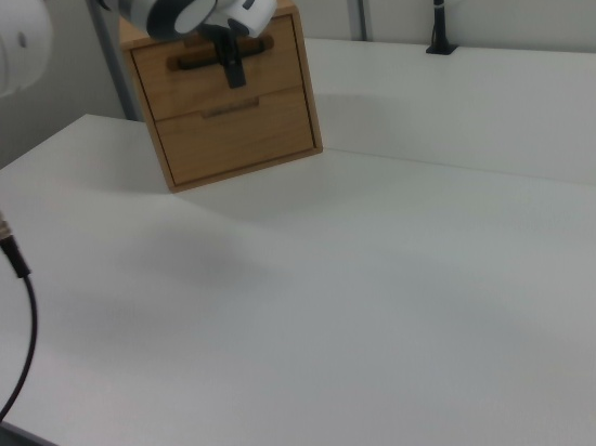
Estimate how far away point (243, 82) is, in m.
1.034
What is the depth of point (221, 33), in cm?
96.2
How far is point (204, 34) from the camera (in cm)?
97.4
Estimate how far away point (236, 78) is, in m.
1.035
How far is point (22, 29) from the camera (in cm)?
61.1
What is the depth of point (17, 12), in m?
0.610
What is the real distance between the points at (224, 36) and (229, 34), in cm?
0.7
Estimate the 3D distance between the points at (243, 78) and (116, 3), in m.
0.257
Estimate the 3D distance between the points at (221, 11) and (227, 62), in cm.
10.6
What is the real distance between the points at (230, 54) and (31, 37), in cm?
40.0
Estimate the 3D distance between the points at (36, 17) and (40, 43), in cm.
2.4
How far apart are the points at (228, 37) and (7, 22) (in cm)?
40.5
